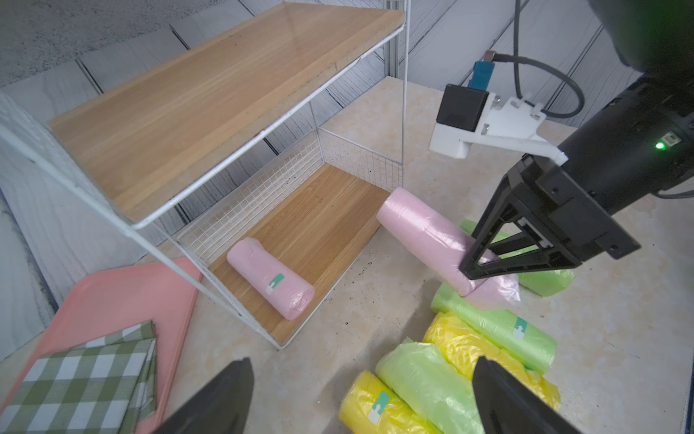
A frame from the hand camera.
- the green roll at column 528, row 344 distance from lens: 25.4 cm
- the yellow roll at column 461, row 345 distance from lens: 25.8 cm
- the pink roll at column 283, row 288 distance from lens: 30.7 cm
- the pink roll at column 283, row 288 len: 13.4 cm
